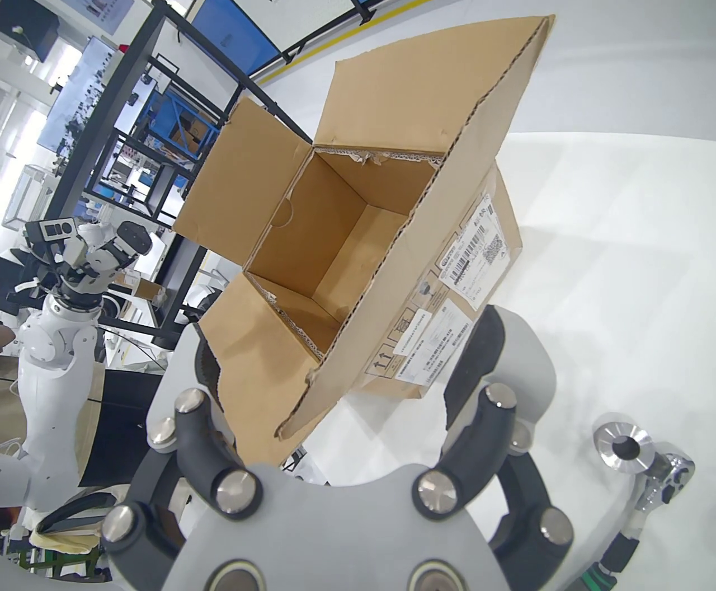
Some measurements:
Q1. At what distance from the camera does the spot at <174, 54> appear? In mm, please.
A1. Around 2561 mm.

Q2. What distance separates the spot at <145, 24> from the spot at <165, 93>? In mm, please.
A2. It's about 2724 mm.

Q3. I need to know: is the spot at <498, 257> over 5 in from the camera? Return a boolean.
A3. True

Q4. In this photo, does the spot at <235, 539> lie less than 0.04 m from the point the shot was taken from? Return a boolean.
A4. False

